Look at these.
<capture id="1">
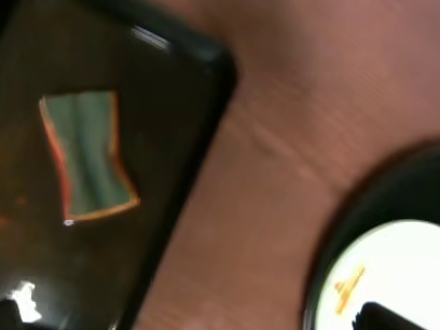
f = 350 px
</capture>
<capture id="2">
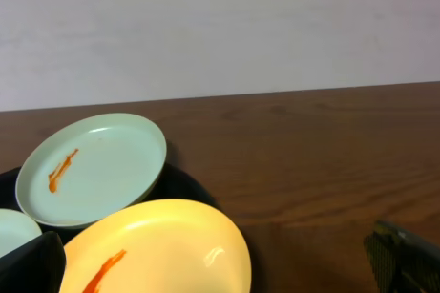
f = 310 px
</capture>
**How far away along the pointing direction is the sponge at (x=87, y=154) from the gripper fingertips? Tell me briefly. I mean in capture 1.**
About 16.7 cm, forward only.

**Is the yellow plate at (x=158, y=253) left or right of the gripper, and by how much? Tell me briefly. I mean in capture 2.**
Looks like 4.4 cm left.

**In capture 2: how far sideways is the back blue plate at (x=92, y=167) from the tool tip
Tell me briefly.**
Probably 14.7 cm left.

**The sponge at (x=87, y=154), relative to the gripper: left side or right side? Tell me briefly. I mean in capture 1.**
Going by the photo, left.

